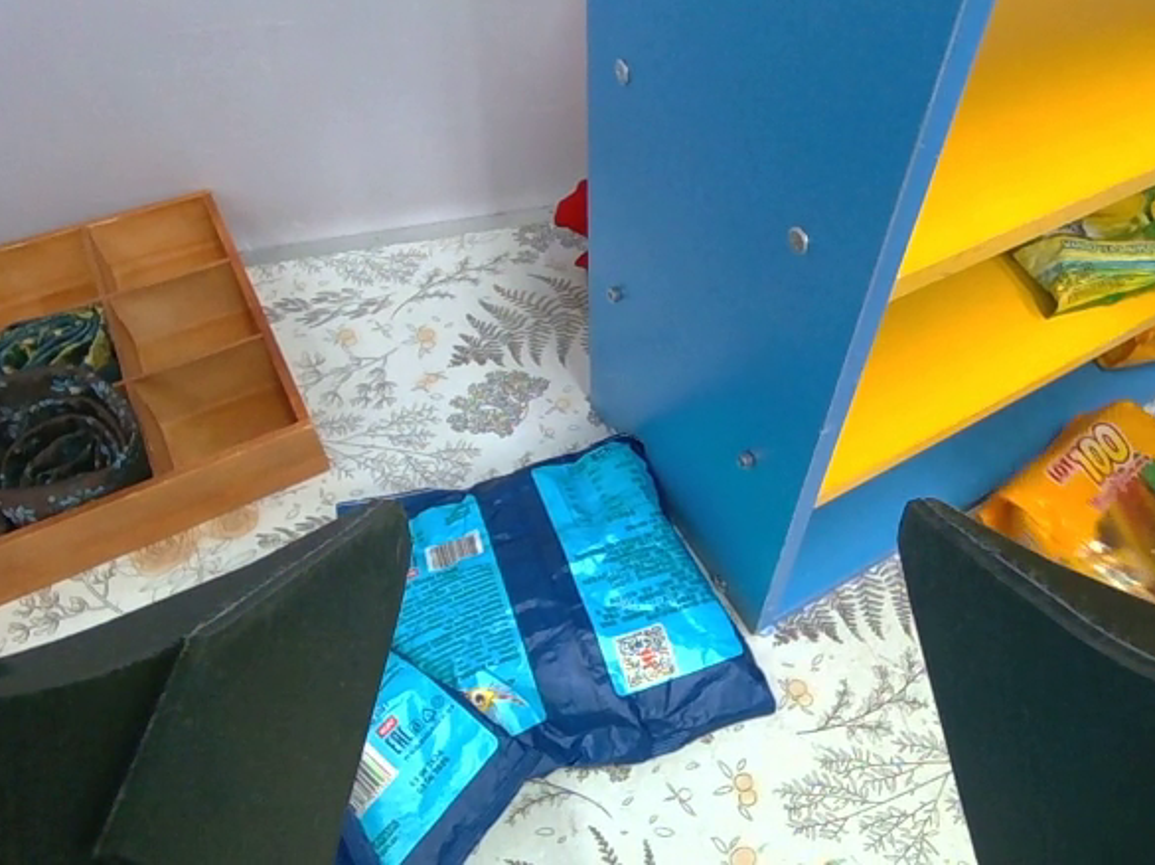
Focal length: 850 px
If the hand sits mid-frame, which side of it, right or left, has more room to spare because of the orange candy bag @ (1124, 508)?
left
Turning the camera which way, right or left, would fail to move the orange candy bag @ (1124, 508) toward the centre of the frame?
left
